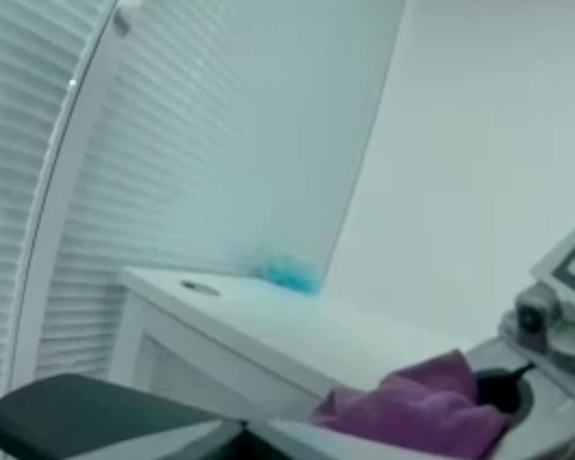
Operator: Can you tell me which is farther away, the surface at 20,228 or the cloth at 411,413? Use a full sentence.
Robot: In terms of distance to the camera, between the surface at 20,228 and the cloth at 411,413 the larger belongs to the surface at 20,228.
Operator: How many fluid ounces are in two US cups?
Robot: Two US cups hold 16 US fluid ounces.
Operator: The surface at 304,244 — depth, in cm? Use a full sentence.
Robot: Looking through the camera, the surface at 304,244 is about 107.9 cm away.
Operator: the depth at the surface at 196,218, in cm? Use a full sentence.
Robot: Looking through the camera, the surface at 196,218 is about 61.3 cm away.
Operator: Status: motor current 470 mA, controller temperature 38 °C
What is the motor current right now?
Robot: 470 mA
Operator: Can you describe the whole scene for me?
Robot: The camera is tilted in a bright room with pale walls, and slatted blinds are on the left. A white desk with a dark oval opening in its top stands by the wall, with something blurry and bright blue at its far end. Closer to the camera are a crumpled purple fabric, some grey equipment at the right edge, and dark gripper parts along the bottom.
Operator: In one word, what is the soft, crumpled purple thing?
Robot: Cloth
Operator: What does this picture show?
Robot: It shows a tilted view of a white desk beside a partition with blinds, with a purple cloth in the foreground and a blurry blue item on the desk.
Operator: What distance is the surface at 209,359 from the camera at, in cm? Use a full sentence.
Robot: From where the picture was taken, the surface at 209,359 is about 37.0 cm away.
